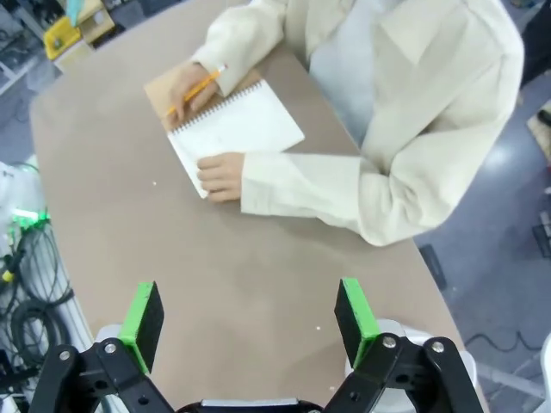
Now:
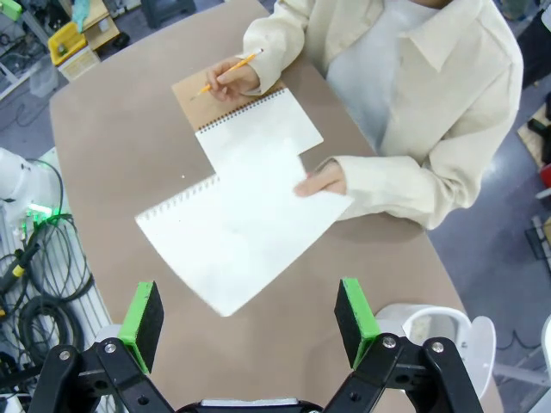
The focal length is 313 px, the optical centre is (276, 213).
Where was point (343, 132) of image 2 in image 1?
[327, 131]
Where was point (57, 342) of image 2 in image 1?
[46, 346]
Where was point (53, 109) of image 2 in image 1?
[33, 112]
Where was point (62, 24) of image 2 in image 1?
[57, 18]
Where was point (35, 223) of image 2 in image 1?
[22, 228]
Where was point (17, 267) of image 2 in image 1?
[6, 272]
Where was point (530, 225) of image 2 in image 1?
[538, 222]
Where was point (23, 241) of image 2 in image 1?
[12, 246]
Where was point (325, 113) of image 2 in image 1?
[308, 110]
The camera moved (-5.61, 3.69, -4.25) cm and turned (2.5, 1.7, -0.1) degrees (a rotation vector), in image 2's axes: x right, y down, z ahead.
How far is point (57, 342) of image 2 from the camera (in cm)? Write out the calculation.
Same point in image 1: (46, 346)
Lens distortion: too large to triangulate
Estimated depth ≈ 60.9 cm
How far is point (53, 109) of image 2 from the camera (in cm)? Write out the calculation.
Same point in image 1: (33, 112)
Lens distortion: too large to triangulate
Estimated depth ≈ 60.5 cm
